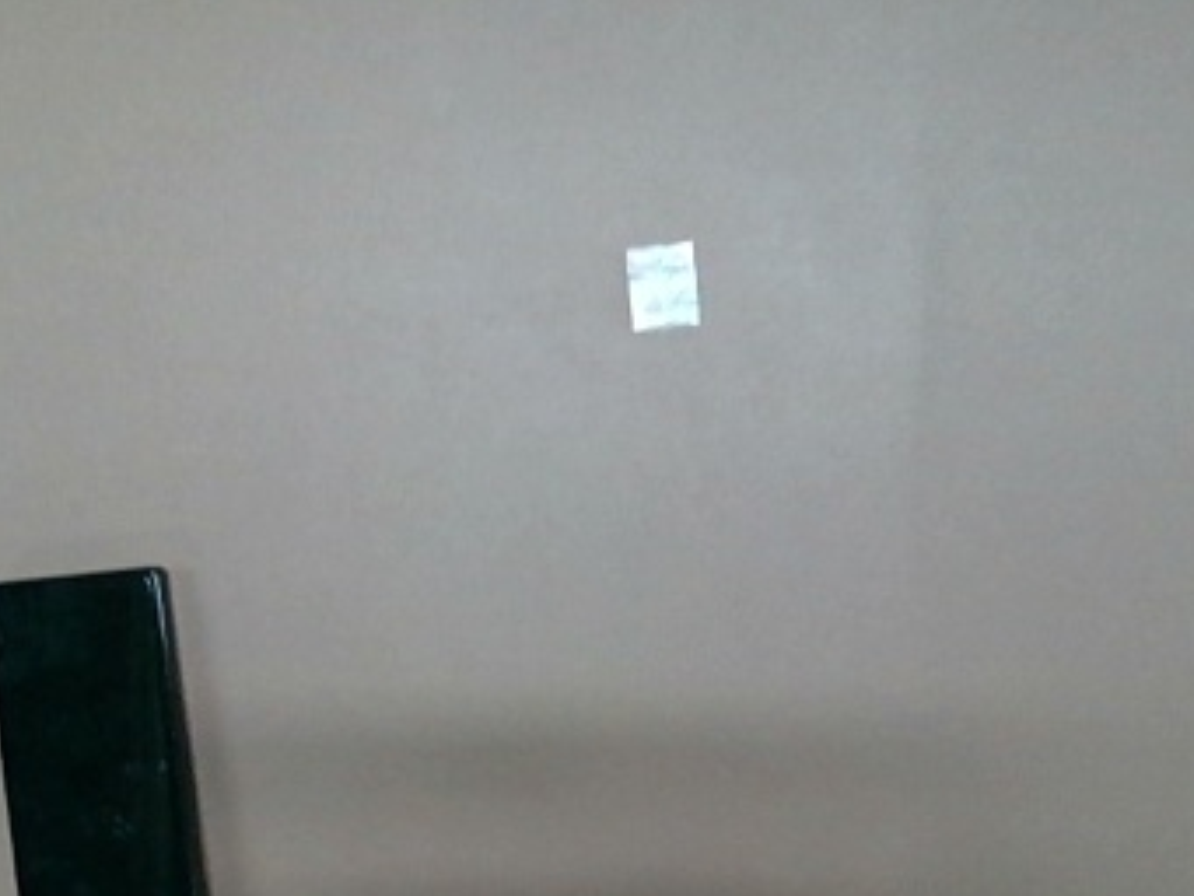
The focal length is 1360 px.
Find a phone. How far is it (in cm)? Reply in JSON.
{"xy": [96, 768], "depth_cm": 52.1}
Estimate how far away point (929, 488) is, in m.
0.49
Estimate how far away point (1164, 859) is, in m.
0.50
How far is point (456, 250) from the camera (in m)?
0.50
